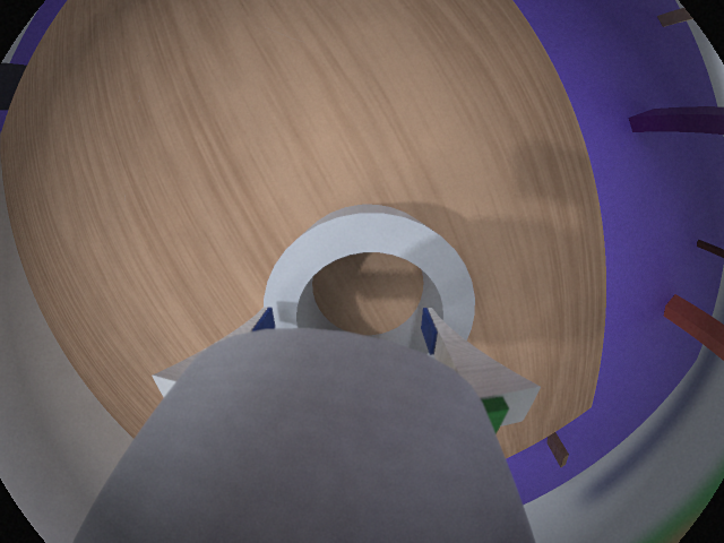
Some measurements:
In this picture, how far from the camera is the point at x=544, y=171? No need to be exact. Reply in plain English.
Depth: 6 inches.
Figure out whether the point at x=329, y=19 or the point at x=177, y=235 is nearer the camera. Reply in plain English.
That would be the point at x=329, y=19.
How far off is the point at x=177, y=235 from the point at x=419, y=85? No need to be exact. Reply in plain English.
8 inches
